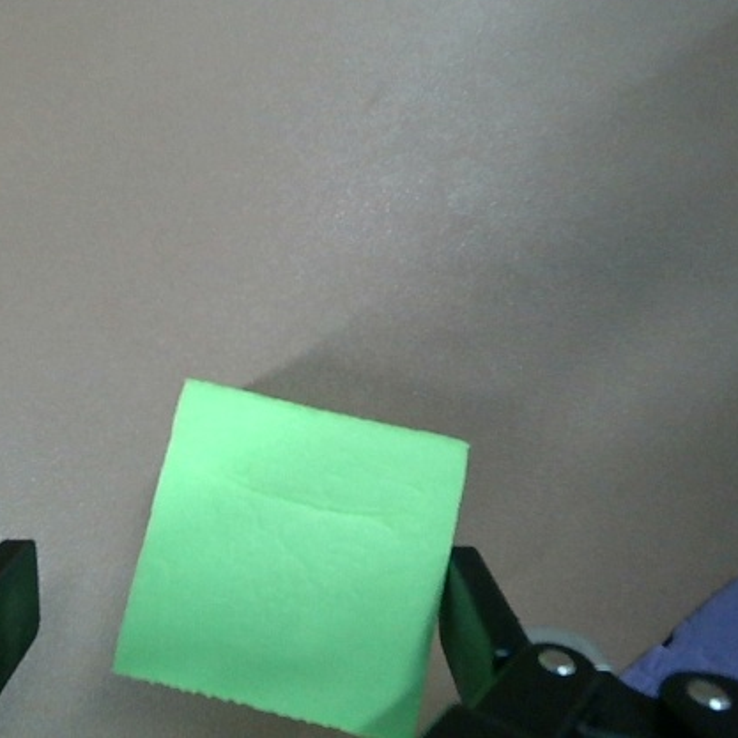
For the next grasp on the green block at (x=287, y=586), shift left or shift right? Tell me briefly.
With respect to the fingers, the green block at (x=287, y=586) is located on the right.
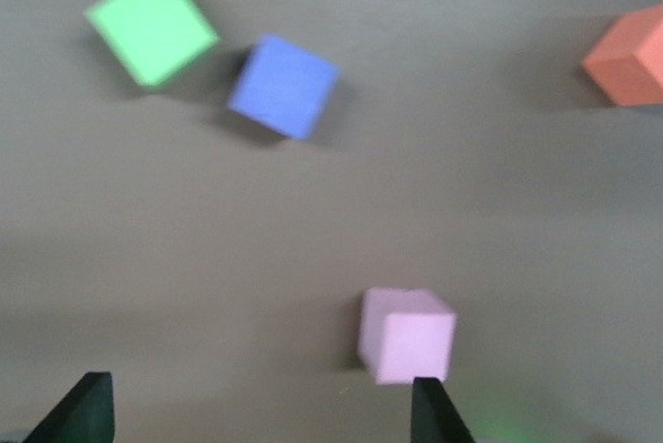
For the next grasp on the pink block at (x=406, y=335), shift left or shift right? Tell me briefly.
With respect to the fingers, the pink block at (x=406, y=335) is located on the right.
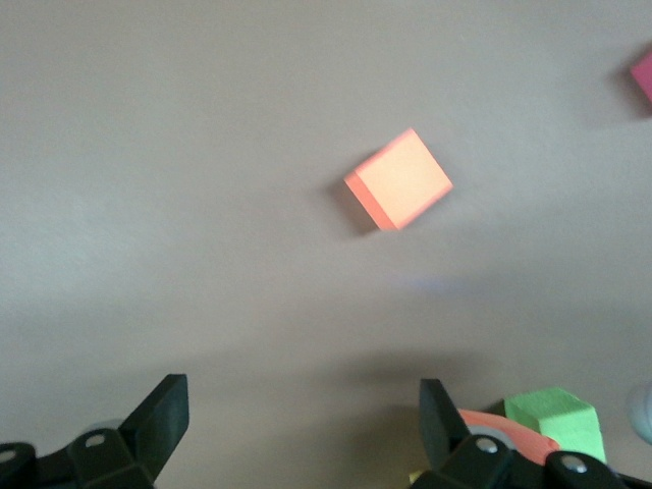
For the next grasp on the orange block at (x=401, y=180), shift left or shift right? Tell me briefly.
With respect to the fingers, the orange block at (x=401, y=180) is located on the right.
